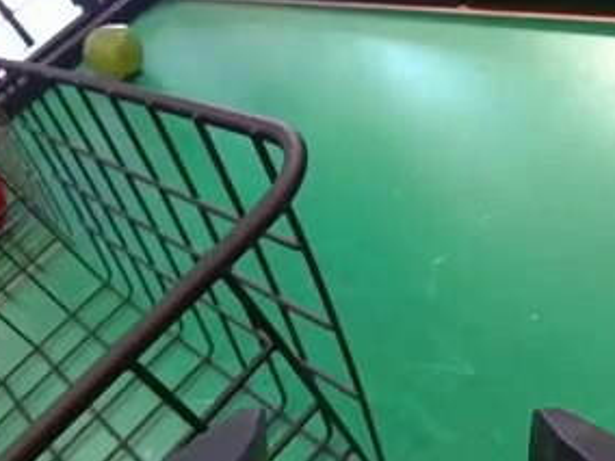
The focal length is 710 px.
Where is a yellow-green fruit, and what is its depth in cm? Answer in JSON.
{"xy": [109, 46], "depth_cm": 58.5}
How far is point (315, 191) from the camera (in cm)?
37.3
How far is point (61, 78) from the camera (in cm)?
24.8
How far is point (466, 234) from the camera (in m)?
0.300
